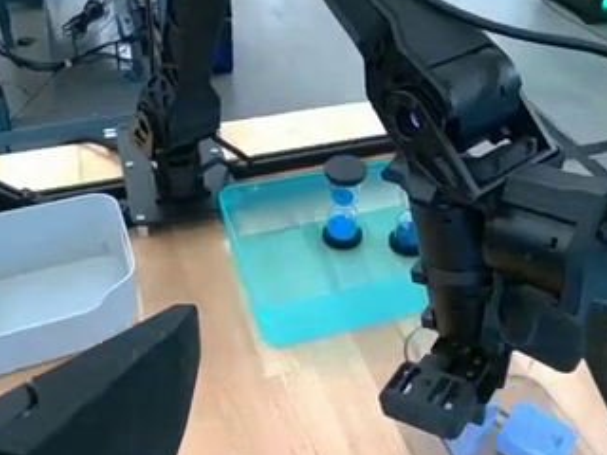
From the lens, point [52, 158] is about 0.823 m away.
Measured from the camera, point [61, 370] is 0.080 m away.
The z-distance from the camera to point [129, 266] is 0.587 m.
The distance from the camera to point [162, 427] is 0.091 m.
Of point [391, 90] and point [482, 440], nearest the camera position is point [391, 90].
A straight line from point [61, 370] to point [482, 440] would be 0.509 m long.
